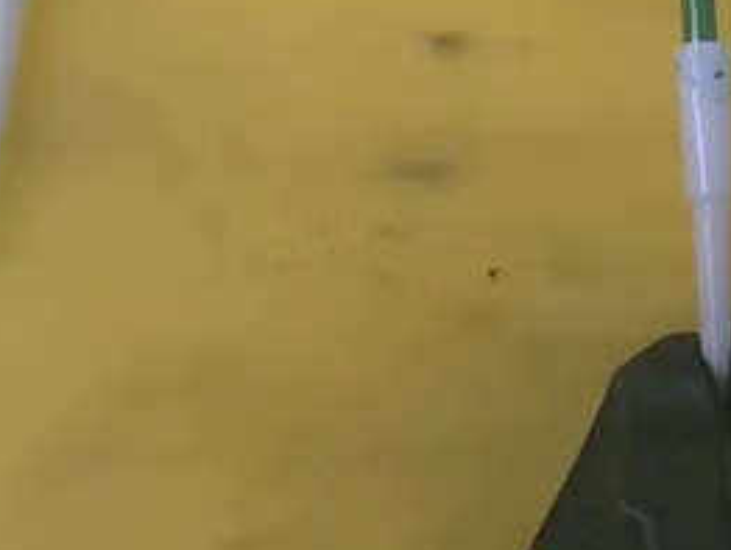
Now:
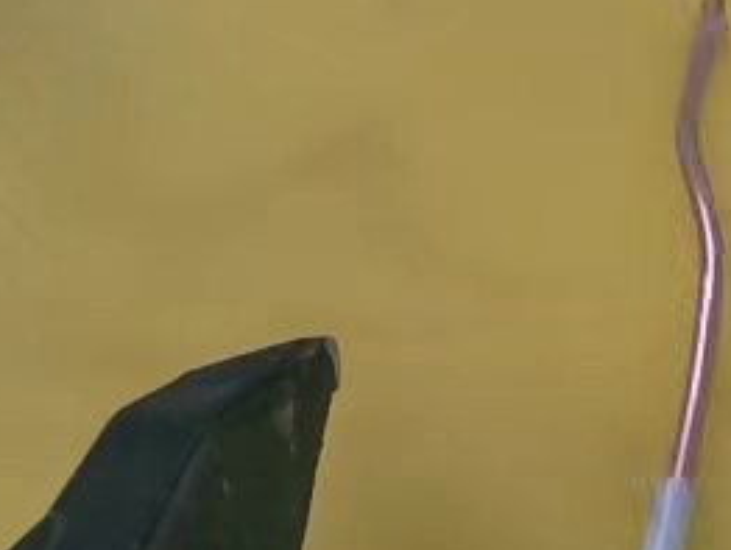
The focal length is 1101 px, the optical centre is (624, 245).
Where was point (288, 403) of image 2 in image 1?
on the gripper
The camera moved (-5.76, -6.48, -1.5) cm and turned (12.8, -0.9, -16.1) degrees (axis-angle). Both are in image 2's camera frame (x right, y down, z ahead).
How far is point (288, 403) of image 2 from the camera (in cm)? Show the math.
Match in image 1: it moves with the camera, so can't triangulate
Depth by eye: about 8.9 cm
